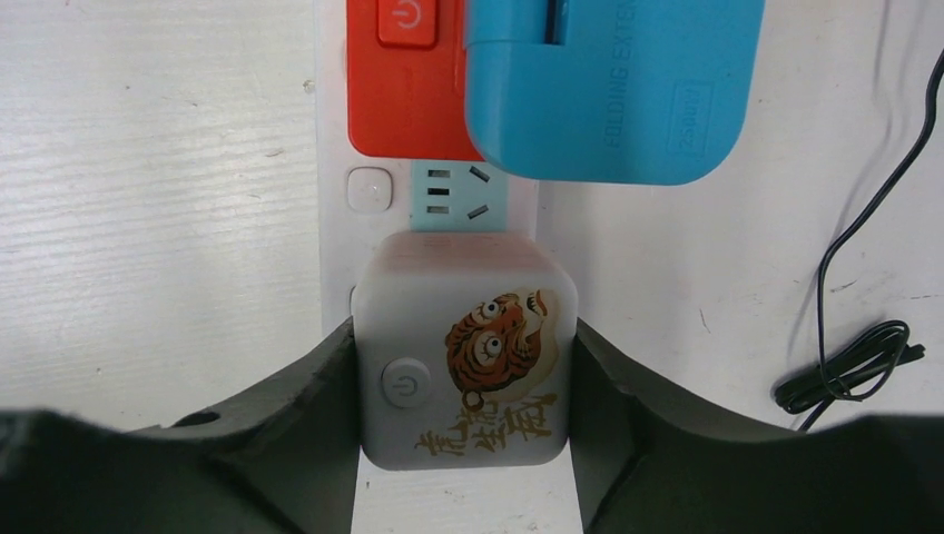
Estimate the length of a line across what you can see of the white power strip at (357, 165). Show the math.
Physical size ~ 3.2 cm
Opposite edges: (318, 167), (409, 164)
Size in the image = sqrt((409 - 318)**2 + (167 - 164)**2) = 91 px
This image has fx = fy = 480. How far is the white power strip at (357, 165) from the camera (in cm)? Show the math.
Depth = focal length * physical size / size in the image = 480 * 3.2 / 91 = 16.9 cm
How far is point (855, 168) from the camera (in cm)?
20.8
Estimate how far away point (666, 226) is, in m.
0.207
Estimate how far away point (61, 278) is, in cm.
19.1
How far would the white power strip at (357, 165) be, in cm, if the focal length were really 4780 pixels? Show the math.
Depth = focal length * physical size / size in the image = 4780 * 3.2 / 91 = 168.1 cm
